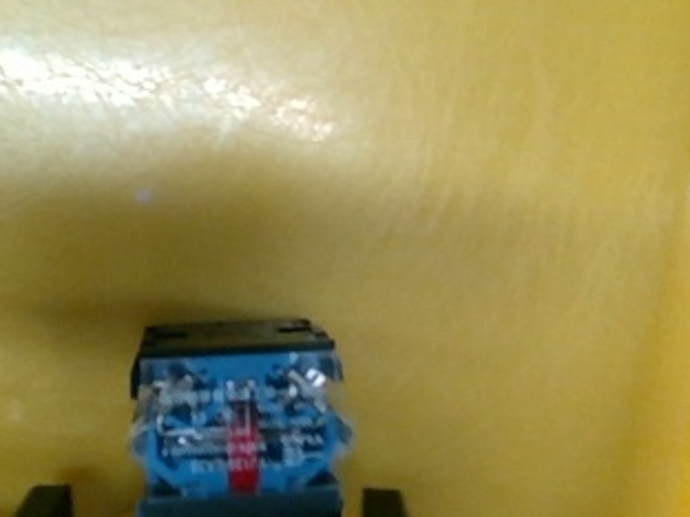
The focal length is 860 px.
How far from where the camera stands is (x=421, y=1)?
168 millimetres

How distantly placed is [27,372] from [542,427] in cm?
10.5

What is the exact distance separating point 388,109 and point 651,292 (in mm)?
68

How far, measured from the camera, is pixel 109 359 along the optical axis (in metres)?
0.16

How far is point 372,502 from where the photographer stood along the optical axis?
0.15m

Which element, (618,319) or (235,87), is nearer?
(235,87)

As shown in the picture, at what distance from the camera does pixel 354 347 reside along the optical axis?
0.17m

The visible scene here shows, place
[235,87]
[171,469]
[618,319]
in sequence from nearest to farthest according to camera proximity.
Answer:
[171,469] → [235,87] → [618,319]

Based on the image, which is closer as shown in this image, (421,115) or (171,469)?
(171,469)

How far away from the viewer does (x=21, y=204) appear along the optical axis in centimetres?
15.6

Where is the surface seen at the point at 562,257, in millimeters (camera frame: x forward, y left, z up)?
(180, -44, 0)

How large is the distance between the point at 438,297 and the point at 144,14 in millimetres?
80

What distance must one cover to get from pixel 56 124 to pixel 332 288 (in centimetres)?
6.2

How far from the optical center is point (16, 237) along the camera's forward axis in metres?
0.16

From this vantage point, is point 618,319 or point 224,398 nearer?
point 224,398

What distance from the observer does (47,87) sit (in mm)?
155

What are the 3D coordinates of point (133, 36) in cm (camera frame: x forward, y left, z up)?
(15.7, 4.0, 4.2)

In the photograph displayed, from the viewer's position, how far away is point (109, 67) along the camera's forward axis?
15.7 cm

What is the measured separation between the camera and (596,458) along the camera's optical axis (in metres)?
0.19

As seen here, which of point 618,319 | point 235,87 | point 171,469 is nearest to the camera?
point 171,469

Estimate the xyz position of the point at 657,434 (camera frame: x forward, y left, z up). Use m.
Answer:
(0.189, -0.066, -0.037)

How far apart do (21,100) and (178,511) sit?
7.9cm

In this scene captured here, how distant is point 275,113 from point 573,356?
80 mm
